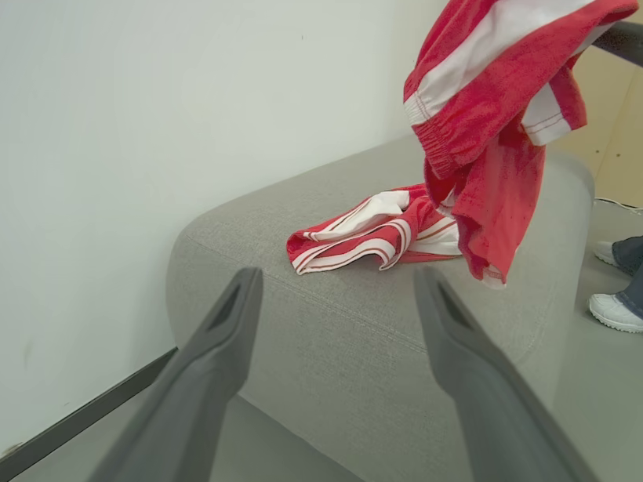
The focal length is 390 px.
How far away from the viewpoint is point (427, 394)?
1.216 feet

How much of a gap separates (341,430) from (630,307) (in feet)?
2.679

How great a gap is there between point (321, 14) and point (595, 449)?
914 mm

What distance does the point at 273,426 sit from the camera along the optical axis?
65.7 cm

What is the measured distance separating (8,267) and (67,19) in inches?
11.88

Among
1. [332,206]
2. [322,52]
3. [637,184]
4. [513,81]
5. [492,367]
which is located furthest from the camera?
[637,184]

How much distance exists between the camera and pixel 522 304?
1.356 feet

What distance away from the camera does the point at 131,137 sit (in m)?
0.535

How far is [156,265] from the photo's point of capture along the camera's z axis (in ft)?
2.139

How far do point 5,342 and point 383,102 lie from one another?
919 millimetres

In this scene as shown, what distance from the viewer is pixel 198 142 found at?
62.1 centimetres

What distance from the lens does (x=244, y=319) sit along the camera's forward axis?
0.088 meters

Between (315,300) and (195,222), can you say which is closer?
(315,300)

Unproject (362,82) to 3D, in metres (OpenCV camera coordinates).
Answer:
(0.100, -0.381, 0.905)

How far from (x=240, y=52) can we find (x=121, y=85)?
20.0cm

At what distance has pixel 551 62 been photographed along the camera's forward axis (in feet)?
0.690

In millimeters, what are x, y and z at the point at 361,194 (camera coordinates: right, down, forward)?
(68, -75, 627)

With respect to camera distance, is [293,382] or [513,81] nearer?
[513,81]

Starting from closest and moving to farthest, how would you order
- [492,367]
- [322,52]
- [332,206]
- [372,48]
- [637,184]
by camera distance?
[492,367] < [332,206] < [322,52] < [372,48] < [637,184]

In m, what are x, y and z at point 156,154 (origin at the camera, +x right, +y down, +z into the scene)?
(-0.241, -0.128, 0.574)

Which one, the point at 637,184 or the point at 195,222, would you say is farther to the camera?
the point at 637,184

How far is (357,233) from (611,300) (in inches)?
31.30

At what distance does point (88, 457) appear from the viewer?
0.603 metres
